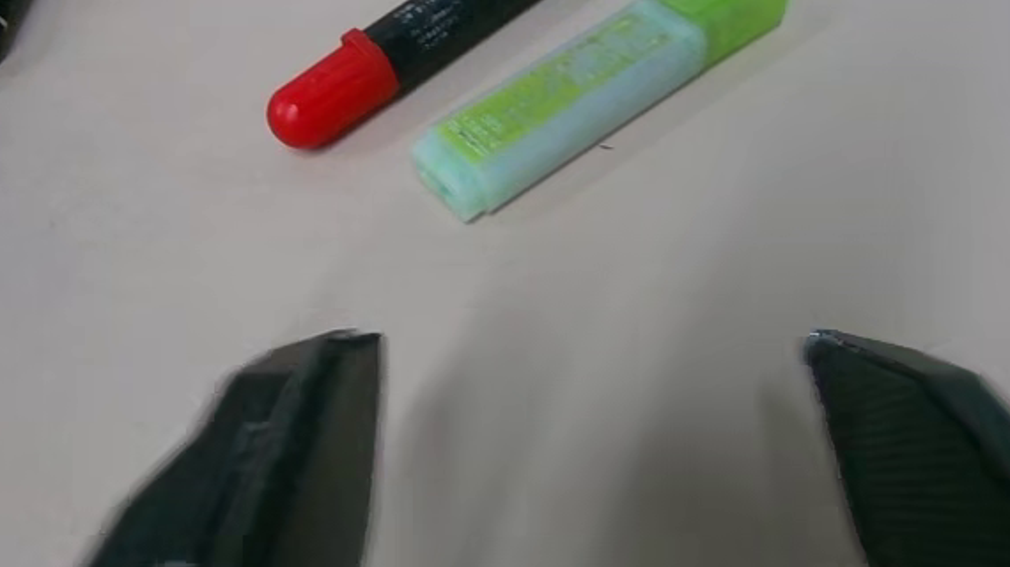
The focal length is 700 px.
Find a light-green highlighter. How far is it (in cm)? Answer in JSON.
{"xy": [512, 137], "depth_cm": 15.6}
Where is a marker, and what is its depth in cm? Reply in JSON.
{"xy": [378, 62], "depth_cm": 17.3}
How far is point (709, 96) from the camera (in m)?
0.174
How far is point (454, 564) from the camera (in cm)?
11.7
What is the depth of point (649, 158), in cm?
16.5
